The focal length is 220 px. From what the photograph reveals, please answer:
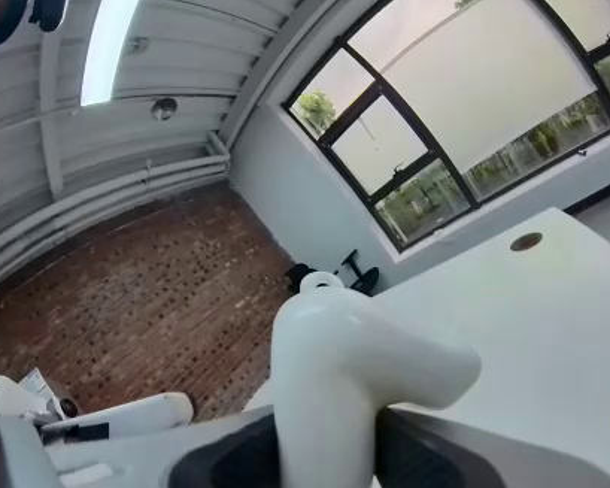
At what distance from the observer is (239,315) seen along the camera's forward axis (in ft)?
7.19

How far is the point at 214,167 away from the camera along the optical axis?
2.68 meters

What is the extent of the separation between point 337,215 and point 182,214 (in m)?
1.72

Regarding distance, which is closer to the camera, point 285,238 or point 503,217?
point 503,217

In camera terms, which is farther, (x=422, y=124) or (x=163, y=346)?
(x=422, y=124)

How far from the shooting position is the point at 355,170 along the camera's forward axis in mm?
2493

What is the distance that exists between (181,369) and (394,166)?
2775 millimetres

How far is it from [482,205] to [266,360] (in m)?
2.65

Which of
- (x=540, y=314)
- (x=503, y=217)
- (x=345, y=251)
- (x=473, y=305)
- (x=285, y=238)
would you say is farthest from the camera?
(x=285, y=238)

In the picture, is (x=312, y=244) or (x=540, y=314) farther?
(x=312, y=244)

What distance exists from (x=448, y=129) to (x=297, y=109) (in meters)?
1.65

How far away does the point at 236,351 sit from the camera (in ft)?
6.45

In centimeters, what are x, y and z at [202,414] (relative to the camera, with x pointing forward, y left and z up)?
(148.3, 92.5, -135.1)

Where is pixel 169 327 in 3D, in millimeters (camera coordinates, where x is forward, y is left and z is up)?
(1770, 1215, -670)

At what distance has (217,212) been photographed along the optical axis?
2750mm

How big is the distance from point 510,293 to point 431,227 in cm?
230.8

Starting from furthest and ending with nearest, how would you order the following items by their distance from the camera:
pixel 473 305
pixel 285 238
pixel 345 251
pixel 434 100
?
pixel 285 238 → pixel 345 251 → pixel 434 100 → pixel 473 305

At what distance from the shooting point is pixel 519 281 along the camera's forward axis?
0.23 metres

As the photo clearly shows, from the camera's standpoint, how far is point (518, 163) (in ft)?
5.08

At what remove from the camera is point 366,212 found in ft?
8.02

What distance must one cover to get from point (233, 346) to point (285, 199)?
1.77m

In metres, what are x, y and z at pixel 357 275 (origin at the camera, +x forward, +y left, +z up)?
(2.532, -0.601, -0.352)

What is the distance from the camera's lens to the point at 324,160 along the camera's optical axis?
248.0 centimetres
